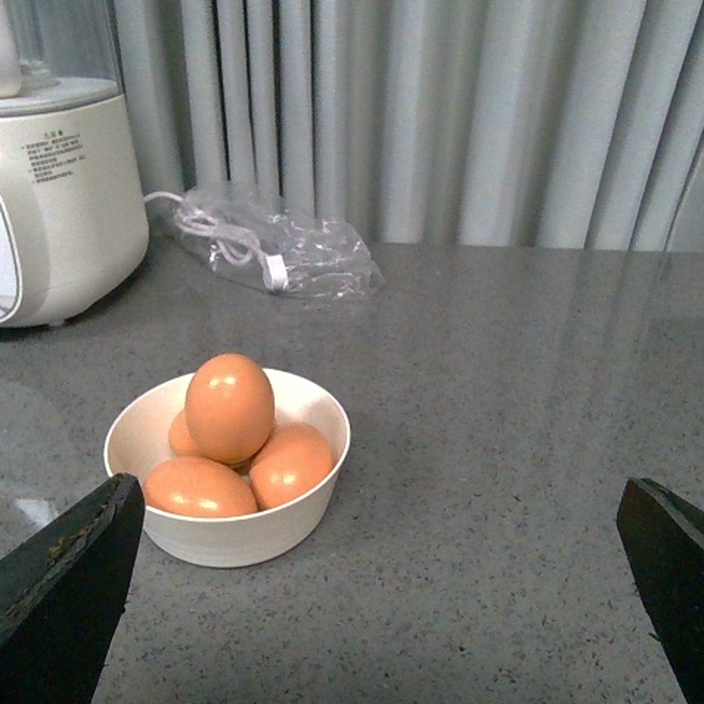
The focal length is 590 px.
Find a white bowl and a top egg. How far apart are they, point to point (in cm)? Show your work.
White bowl: pixel (278, 524), depth ≈ 25.3 cm
Top egg: pixel (229, 406), depth ≈ 26.9 cm
Difference across the image ≈ 5.5 cm
Depth difference = 26.9 - 25.3 = 1.6 cm
Total distance = √(difference across the image² + depth difference²) = √(5.5² + 1.6²) = 5.7 cm
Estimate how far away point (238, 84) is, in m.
0.594
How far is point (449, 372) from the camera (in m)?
0.430
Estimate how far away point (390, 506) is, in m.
0.309
